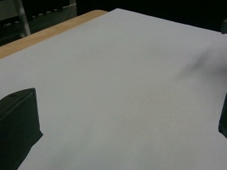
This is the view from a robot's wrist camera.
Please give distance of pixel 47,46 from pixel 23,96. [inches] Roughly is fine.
~16 inches

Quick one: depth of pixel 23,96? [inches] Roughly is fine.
~3 inches

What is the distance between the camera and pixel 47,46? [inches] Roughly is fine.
~17 inches

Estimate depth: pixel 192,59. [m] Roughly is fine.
~0.42 meters

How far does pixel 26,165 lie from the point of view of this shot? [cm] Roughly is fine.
~22 centimeters

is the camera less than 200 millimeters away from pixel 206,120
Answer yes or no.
no

